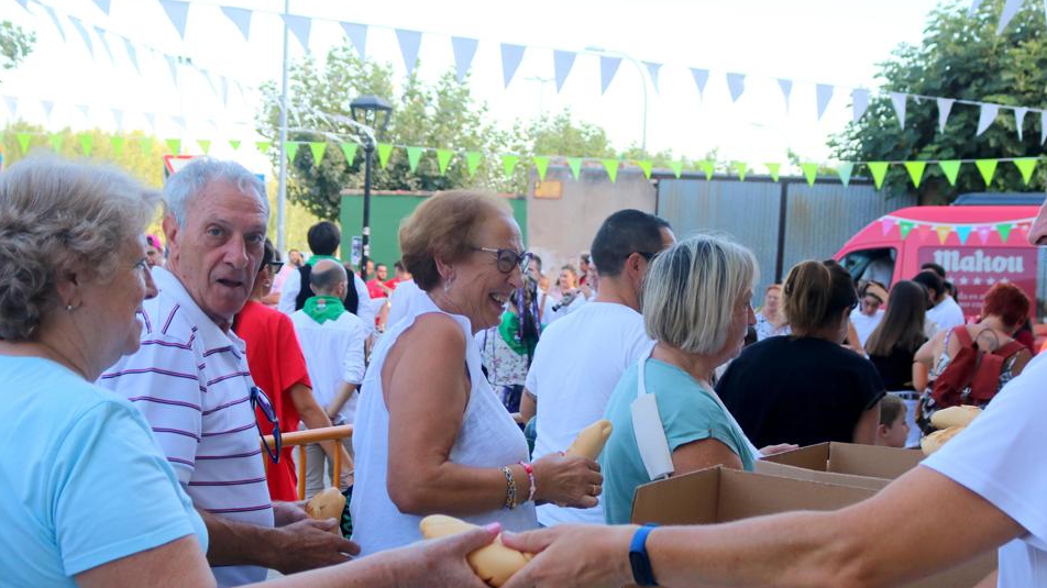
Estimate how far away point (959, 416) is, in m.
3.541
